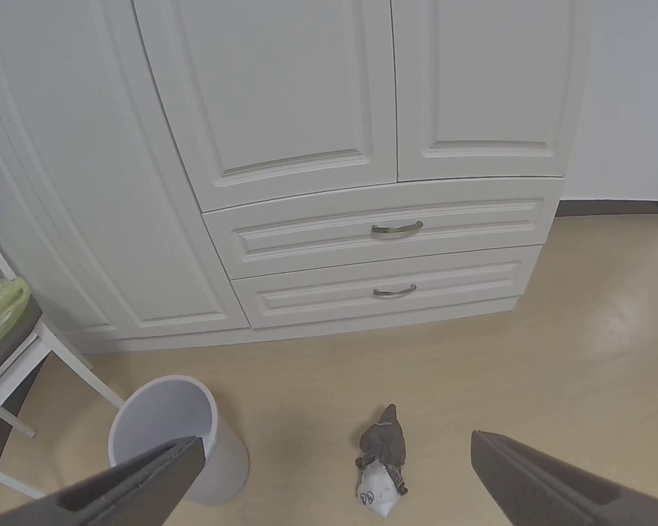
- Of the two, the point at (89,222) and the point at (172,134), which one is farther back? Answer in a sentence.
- The point at (89,222) is further away.
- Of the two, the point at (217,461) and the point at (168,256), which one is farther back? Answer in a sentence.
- The point at (168,256) is further away.
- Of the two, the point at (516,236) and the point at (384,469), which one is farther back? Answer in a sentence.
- The point at (516,236) is further away.
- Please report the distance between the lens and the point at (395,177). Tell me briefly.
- Around 550 mm.
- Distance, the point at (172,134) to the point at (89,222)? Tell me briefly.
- Around 314 mm, point to point.
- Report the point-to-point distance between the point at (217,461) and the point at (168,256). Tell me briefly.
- Looks like 459 mm.
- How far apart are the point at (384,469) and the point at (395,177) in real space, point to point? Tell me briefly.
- Somewhere around 565 mm.
